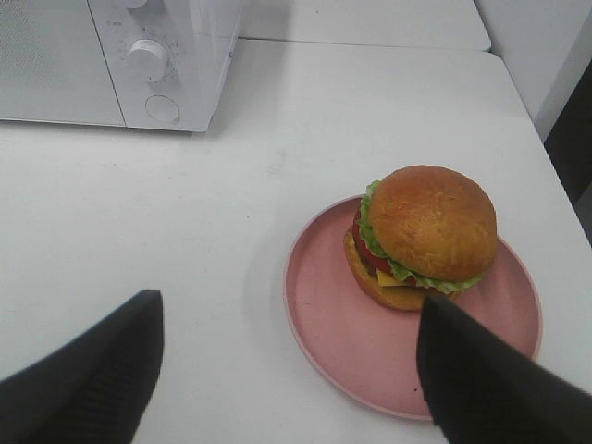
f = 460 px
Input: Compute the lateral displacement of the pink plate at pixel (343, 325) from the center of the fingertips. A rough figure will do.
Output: right by 4 cm
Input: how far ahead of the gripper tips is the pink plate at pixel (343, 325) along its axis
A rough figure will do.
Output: approximately 21 cm
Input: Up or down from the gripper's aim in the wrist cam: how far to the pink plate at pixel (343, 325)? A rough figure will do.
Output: down by 15 cm
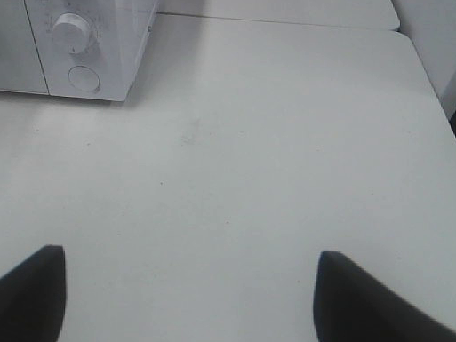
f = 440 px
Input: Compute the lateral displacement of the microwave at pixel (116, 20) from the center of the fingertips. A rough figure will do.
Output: left by 7 cm
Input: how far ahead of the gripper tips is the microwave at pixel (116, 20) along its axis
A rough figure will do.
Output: approximately 38 cm
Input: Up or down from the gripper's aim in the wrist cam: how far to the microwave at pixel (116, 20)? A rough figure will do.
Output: up by 5 cm
